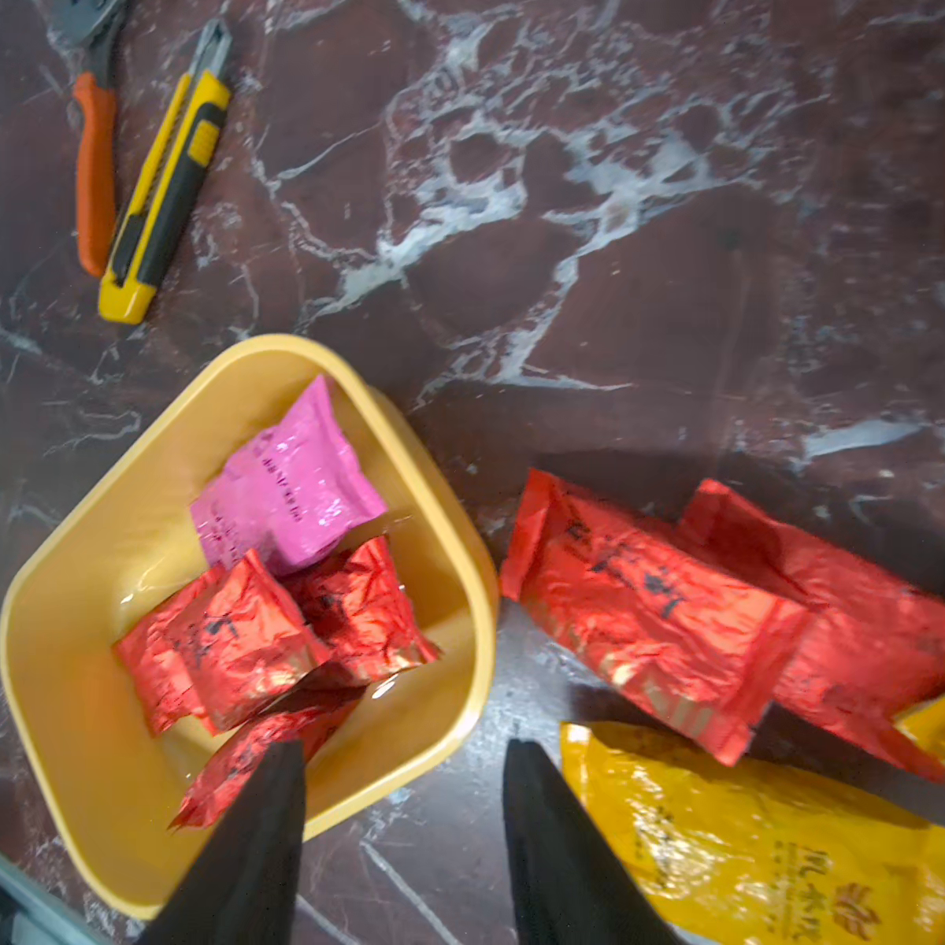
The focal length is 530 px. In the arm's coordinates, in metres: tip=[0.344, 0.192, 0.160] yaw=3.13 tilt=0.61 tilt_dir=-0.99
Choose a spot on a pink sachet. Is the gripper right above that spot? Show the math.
Pink sachet: pixel (290, 494)
Spot straight below the gripper: (497, 639)
Error right in the picture ≈ -0.083 m
Error up in the picture ≈ 0.044 m
Picture right, in the arm's axes = (cos(yaw), sin(yaw)) = (cos(3.13), sin(3.13)) = (-1.000, 0.012)
Picture up, in the arm's axes = (-sin(yaw), cos(yaw)) = (-0.012, -1.000)
Move = error right × picture right + error up × picture up = -0.083 × (-1.000, 0.012) + 0.044 × (-0.012, -1.000) = (0.082, -0.045) m
New position = tip + move = (0.344, 0.192) + (0.082, -0.045) = (0.426, 0.147) m
Length of the move = √(0.082² + (-0.045)²) = 0.094 m
Lined up (within 0.02 m)? 0.094 ≥ 0.02, so no
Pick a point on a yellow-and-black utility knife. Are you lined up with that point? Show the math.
Yellow-and-black utility knife: pixel (149, 234)
Spot straight below the gripper: (497, 639)
Error right in the picture ≈ -0.199 m
Error up in the picture ≈ 0.175 m
Picture right, in the arm's axes = (cos(yaw), sin(yaw)) = (cos(3.13), sin(3.13)) = (-1.000, 0.012)
Picture up, in the arm's axes = (-sin(yaw), cos(yaw)) = (-0.012, -1.000)
Move = error right × picture right + error up × picture up = -0.199 × (-1.000, 0.012) + 0.175 × (-0.012, -1.000) = (0.197, -0.177) m
New position = tip + move = (0.344, 0.192) + (0.197, -0.177) = (0.541, 0.015) m
Length of the move = √(0.197² + (-0.177)²) = 0.265 m
Lined up (within 0.02 m)? 0.265 ≥ 0.02, so no
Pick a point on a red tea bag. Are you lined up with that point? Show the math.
Red tea bag: pixel (684, 635)
Spot straight below the gripper: (497, 639)
Error right in the picture ≈ 0.057 m
Error up in the picture ≈ 0.001 m
Picture right, in the arm's axes = (cos(yaw), sin(yaw)) = (cos(3.13), sin(3.13)) = (-1.000, 0.012)
Picture up, in the arm's axes = (-sin(yaw), cos(yaw)) = (-0.012, -1.000)
Move = error right × picture right + error up × picture up = 0.057 × (-1.000, 0.012) + 0.001 × (-0.012, -1.000) = (-0.057, 0.000) m
New position = tip + move = (0.344, 0.192) + (-0.057, 0.000) = (0.287, 0.192) m
Length of the move = √((-0.057)² + 0.000²) = 0.057 m
Lined up (within 0.02 m)? 0.057 ≥ 0.02, so no
